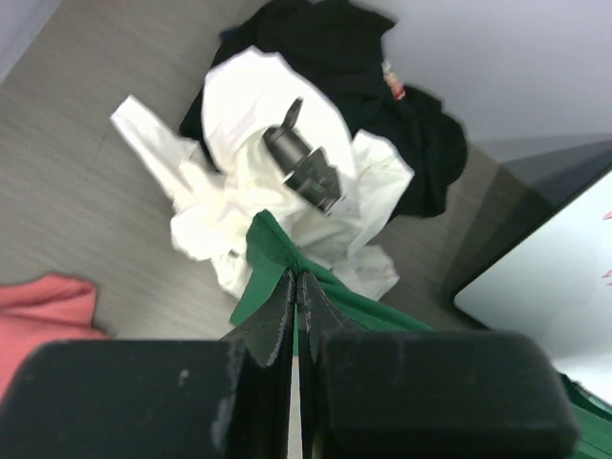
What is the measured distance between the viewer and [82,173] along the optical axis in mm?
424

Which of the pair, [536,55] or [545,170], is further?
[545,170]

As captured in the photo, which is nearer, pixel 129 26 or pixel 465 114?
pixel 129 26

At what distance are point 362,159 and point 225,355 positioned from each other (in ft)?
1.309

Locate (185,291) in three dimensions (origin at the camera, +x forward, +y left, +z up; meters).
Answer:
(0.455, 0.147, -0.072)

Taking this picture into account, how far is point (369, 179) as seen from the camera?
42.3 cm

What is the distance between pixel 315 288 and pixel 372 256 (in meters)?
0.391

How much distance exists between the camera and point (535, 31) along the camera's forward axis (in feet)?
1.140

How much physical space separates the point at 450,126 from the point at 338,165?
0.806ft

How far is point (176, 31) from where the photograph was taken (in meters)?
0.450

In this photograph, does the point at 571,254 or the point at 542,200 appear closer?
the point at 571,254

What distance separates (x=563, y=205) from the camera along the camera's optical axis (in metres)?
0.436

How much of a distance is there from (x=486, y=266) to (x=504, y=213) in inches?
5.18

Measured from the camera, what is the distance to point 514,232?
0.586 meters

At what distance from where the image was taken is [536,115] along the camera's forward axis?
1.463ft

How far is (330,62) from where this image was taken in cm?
39.5

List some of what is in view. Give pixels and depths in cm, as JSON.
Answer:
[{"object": "black t-shirt", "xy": [335, 48], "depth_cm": 39.3}]

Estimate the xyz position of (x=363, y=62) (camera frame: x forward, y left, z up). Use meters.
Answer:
(0.409, -0.062, 0.185)
